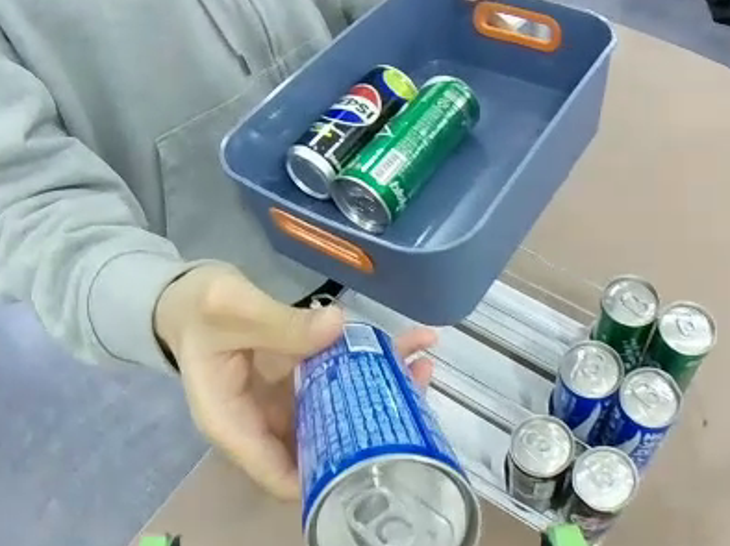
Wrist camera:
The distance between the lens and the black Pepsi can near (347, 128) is 49 centimeters.
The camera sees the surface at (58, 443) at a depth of 171 centimeters.
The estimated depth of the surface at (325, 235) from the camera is 42 centimeters.
